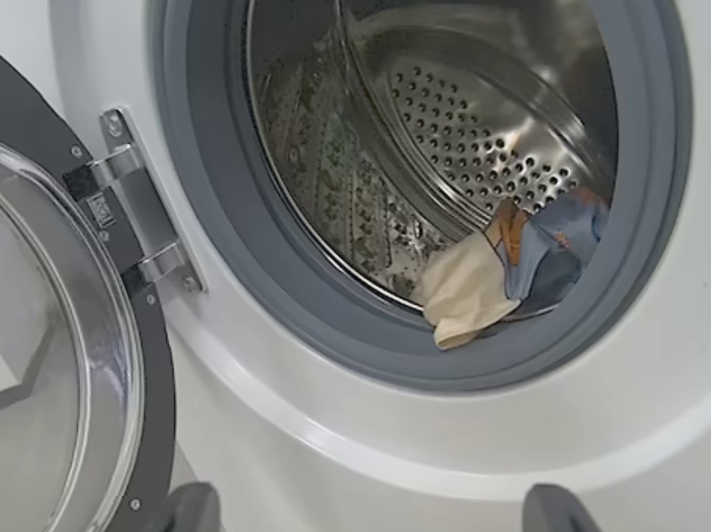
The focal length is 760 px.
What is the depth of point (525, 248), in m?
0.518
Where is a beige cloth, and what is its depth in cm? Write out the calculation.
Pixel: (462, 299)
Edges: (425, 313), (504, 268)
Size in pixels = √((504 − 425)² + (313 − 268)²) = 91 px
Real size ≈ 6.3 cm
Distance from the camera = focal length × real size / size in pixels = 760 × 6.3 / 91 = 52.6 cm
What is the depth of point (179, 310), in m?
0.564
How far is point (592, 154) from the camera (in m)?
0.643
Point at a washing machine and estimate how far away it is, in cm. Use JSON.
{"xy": [392, 25], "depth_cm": 64.3}
